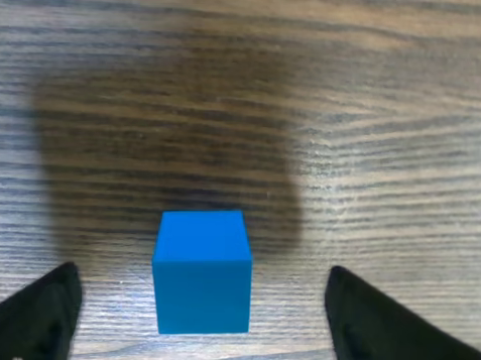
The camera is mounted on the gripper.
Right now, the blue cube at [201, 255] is 19 millimeters from the gripper tips.
